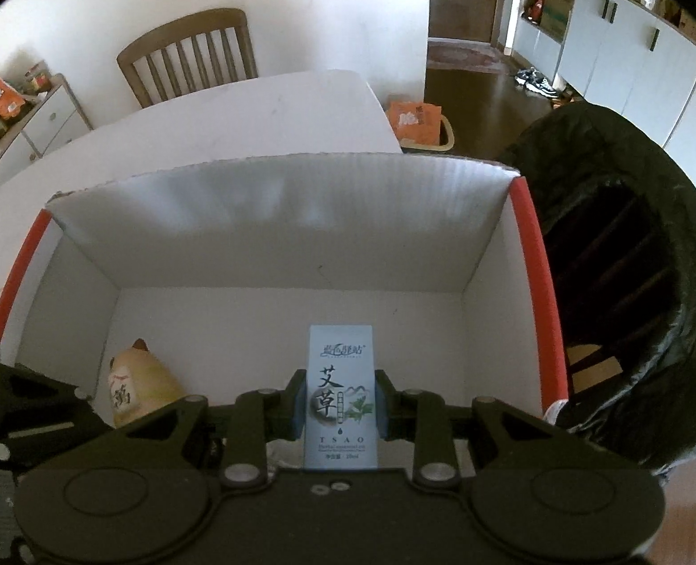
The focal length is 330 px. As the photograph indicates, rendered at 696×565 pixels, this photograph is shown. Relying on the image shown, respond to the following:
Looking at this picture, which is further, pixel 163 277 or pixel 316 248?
pixel 163 277

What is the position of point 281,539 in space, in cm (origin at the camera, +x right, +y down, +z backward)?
(-1.0, 3.9, -3.9)

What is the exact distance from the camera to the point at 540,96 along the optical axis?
172.4 centimetres

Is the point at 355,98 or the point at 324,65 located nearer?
the point at 355,98

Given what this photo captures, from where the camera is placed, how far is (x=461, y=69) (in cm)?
187.5

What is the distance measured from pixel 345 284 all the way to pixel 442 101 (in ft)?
6.12

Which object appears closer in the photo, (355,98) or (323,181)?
(323,181)

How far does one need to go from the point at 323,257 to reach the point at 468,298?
0.09 m

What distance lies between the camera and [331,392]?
0.12 meters

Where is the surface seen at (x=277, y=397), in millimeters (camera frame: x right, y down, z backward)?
(-22, 36, -98)

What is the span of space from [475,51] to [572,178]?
8.202 ft

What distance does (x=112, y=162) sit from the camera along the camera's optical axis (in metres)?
0.34

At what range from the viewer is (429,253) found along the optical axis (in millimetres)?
179

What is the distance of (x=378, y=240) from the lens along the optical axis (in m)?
0.17

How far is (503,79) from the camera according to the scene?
1830 millimetres

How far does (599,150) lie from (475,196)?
1.130ft

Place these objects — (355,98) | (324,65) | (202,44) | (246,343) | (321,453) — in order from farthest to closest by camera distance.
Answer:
(324,65)
(202,44)
(355,98)
(246,343)
(321,453)

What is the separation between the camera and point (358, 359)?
13.3 cm

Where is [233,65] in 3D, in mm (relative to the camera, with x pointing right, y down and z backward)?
(-360, -703, -855)

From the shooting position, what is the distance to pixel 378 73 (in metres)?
1.00

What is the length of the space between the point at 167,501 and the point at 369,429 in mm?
86

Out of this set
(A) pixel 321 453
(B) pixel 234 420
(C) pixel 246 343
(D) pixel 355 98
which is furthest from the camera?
(D) pixel 355 98

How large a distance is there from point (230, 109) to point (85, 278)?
27.4 centimetres
